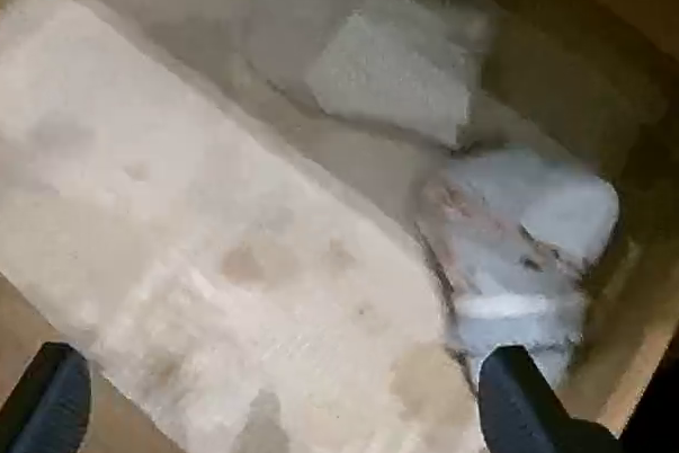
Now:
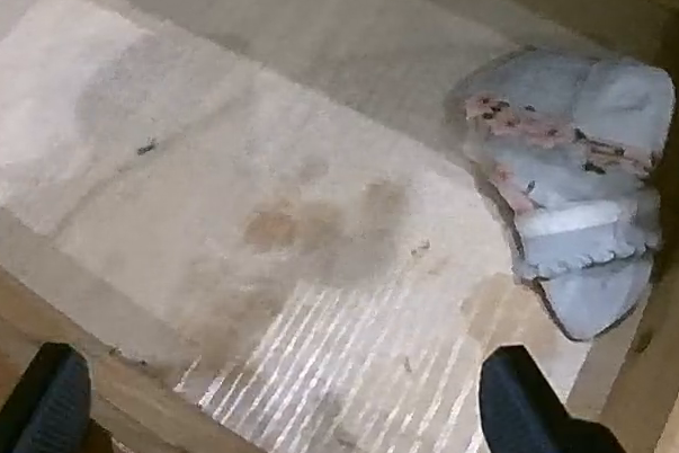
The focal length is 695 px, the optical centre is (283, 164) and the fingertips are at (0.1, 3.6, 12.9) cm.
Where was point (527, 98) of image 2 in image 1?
[484, 191]
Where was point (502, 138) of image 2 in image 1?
[455, 222]
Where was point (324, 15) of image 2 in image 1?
[317, 77]
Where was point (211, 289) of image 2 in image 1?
[176, 312]
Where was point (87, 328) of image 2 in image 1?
[61, 331]
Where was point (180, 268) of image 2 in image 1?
[152, 289]
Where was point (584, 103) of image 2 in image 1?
[534, 204]
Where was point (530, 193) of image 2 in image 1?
[470, 276]
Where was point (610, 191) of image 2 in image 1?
[543, 286]
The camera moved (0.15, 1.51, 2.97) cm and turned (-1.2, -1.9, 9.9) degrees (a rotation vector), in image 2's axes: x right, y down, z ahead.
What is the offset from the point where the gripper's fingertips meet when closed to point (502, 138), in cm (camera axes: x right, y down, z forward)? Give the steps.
Same point in image 1: (455, 222)
Lens distortion: too large to triangulate
Depth by eye ~ 25.4 cm
Right of the camera ~ 8.3 cm
Down from the camera ~ -1.0 cm
Offset = (right, down, depth) - fingertips = (8.3, -1.0, 25.4) - (0.1, 3.6, 12.9) = (8.2, -4.6, 12.5) cm
Is that point where the fingertips would close? no
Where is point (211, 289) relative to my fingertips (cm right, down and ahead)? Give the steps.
Same point in image 1: (176, 312)
Lens distortion: too large to triangulate
Depth by eye ~ 26.2 cm
Right of the camera = (x - centre x) * depth / focal length = (211 - 283) * 26.2 / 695 = -2.7 cm
Down from the camera = (y - centre y) * depth / focal length = (289 - 164) * 26.2 / 695 = 4.7 cm
Offset = (right, down, depth) - fingertips = (-2.7, 4.7, 26.2) - (0.1, 3.6, 12.9) = (-2.8, 1.1, 13.3) cm
Is that point where the fingertips would close? no
